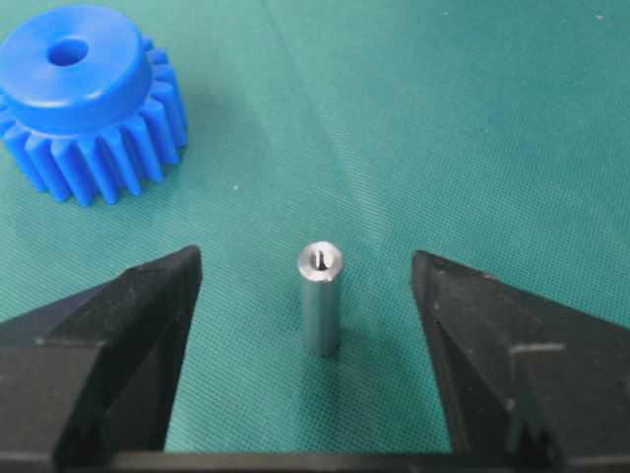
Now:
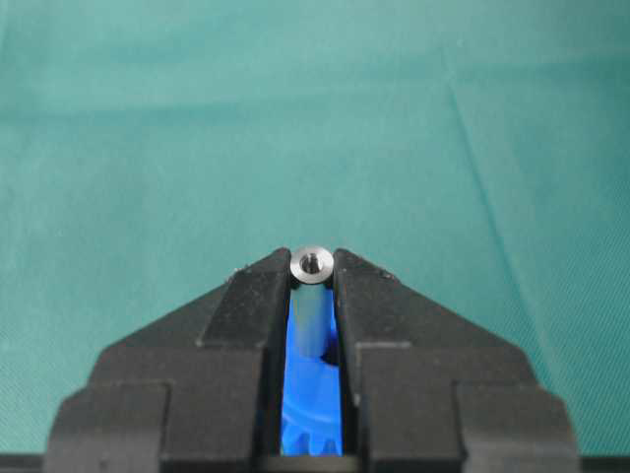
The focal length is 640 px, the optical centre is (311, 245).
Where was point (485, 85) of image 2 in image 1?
out of view
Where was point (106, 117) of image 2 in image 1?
out of view
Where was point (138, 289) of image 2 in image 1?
out of view
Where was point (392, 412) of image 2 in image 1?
on the gripper
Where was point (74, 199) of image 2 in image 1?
out of view
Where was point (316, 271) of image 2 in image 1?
moved
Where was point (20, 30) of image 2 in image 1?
out of view
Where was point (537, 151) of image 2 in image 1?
out of view
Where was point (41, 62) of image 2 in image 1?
out of view
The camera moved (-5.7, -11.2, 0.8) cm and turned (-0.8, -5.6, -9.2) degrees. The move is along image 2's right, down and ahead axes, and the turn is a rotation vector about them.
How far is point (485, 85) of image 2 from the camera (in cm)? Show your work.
Match in image 1: out of view, so can't triangulate
Estimated depth: about 33.4 cm
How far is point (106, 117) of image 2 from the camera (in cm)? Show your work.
Match in image 1: out of view, so can't triangulate
Estimated depth: about 32.5 cm
